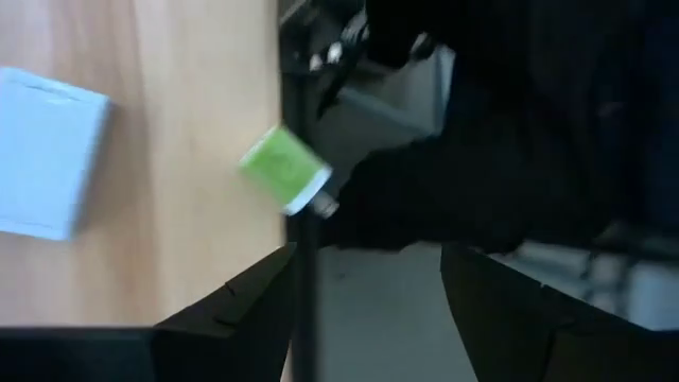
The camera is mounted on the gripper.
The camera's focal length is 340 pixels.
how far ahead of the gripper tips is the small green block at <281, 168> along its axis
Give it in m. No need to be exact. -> Only counting the approach direction, the small green block at <281, 168> is forward of the fingertip plane by 0.05 m.
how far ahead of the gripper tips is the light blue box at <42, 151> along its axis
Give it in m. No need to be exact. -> Only counting the approach direction, the light blue box at <42, 151> is forward of the fingertip plane by 0.03 m.
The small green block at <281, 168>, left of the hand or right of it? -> Relative to my fingers, the small green block at <281, 168> is on my left.
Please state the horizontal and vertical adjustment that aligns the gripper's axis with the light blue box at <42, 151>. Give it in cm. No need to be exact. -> The alignment correction needed for the light blue box at <42, 151> in the end effector's frame is 12 cm left and 3 cm up.
